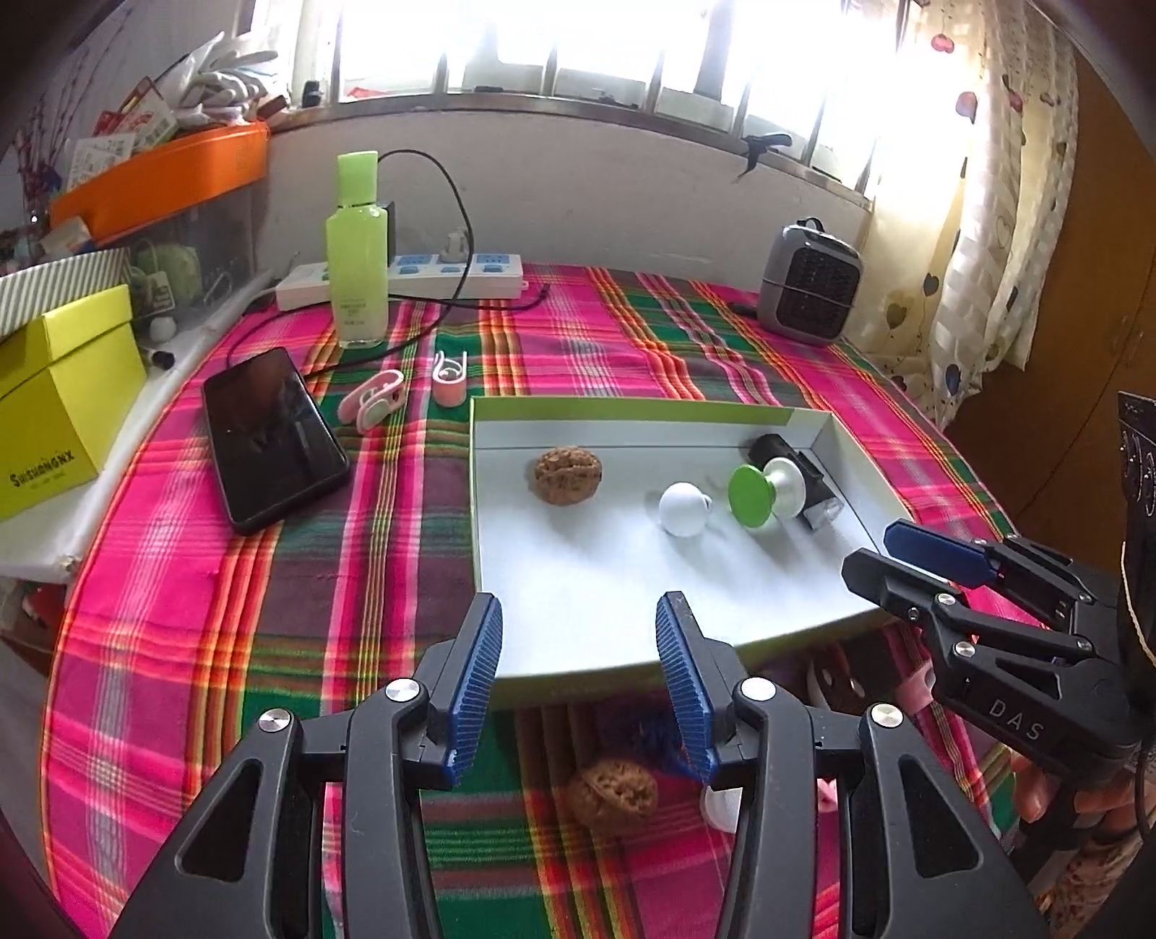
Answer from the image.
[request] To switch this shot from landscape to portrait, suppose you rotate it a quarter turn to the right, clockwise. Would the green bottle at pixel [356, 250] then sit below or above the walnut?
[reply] above
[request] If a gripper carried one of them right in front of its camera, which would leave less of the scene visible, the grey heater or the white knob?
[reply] the grey heater
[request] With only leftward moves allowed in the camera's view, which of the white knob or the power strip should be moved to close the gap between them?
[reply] the white knob
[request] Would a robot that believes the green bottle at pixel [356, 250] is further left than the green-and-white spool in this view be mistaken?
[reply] no
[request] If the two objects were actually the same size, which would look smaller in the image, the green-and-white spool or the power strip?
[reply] the power strip
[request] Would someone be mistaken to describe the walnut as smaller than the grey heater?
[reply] no
